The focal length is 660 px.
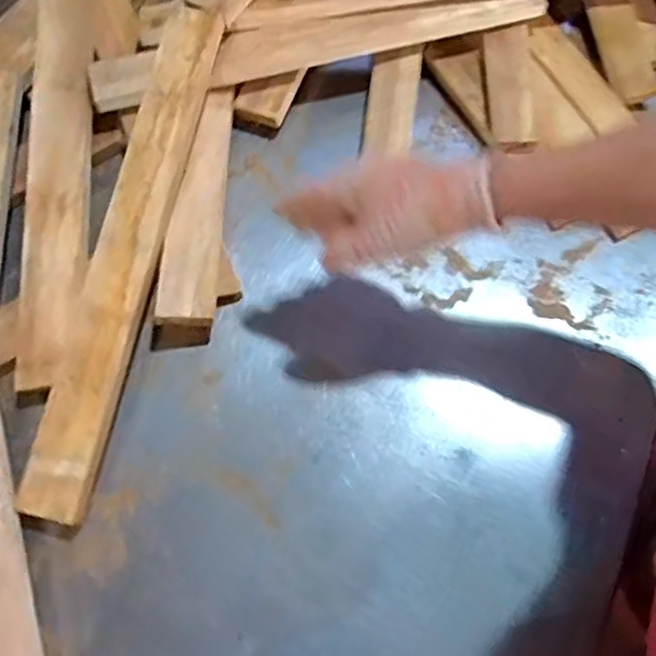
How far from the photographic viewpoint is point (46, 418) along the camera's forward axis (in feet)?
2.002

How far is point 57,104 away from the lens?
69.8 cm

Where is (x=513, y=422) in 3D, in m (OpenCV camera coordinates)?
(0.174, 0.086, 0.610)

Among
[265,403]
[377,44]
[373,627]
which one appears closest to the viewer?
[373,627]

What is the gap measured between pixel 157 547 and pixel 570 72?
2.138 ft

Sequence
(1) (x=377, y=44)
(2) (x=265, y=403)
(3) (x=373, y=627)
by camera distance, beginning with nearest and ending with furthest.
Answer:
(3) (x=373, y=627)
(2) (x=265, y=403)
(1) (x=377, y=44)

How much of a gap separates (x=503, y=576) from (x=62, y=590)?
363mm

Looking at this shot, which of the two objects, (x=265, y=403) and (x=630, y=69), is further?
(x=630, y=69)

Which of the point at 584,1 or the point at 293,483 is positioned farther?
the point at 584,1

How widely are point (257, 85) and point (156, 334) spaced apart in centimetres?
28.6

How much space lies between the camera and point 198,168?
2.195ft

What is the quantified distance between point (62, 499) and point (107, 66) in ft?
1.393

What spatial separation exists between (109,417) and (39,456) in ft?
0.197

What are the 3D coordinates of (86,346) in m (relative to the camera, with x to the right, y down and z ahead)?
(-0.204, 0.012, 0.619)

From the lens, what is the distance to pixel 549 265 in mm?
669

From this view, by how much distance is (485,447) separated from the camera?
0.609 m

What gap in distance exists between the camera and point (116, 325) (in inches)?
24.27

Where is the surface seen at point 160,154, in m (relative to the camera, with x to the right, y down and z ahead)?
(-0.153, -0.164, 0.635)

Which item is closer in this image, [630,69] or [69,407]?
[69,407]

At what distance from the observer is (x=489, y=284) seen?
665 millimetres

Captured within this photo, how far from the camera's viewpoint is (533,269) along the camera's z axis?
0.670 m

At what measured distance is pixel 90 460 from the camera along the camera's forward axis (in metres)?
0.594

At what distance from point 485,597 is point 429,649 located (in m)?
0.060
